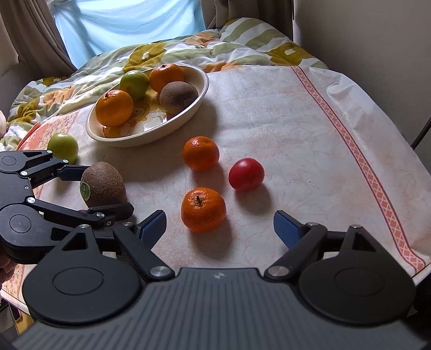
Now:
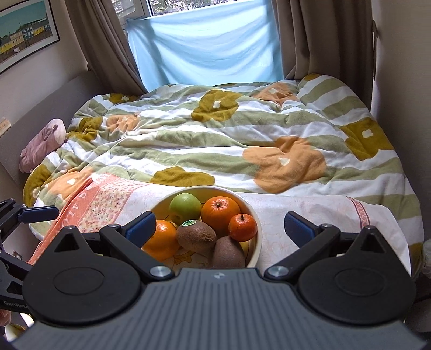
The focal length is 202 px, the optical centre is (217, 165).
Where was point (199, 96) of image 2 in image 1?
[128, 54]
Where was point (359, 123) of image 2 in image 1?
[280, 47]
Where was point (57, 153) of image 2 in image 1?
[1, 142]
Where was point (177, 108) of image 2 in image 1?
[109, 68]
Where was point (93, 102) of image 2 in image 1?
[27, 89]
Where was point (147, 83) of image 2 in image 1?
[76, 62]
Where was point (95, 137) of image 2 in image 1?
[34, 117]
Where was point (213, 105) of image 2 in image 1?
[142, 57]
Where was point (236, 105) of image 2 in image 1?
[164, 50]
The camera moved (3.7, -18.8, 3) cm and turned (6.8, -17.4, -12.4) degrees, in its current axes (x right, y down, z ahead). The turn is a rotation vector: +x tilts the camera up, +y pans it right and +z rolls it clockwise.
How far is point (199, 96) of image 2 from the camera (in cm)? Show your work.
Same point in image 1: (128, 54)
Lens distortion: too large to triangulate
Estimated depth ≈ 106.6 cm
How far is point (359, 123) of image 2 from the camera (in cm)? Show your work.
Same point in image 1: (280, 47)
Lens distortion: too large to triangulate
Estimated depth ≈ 67.3 cm
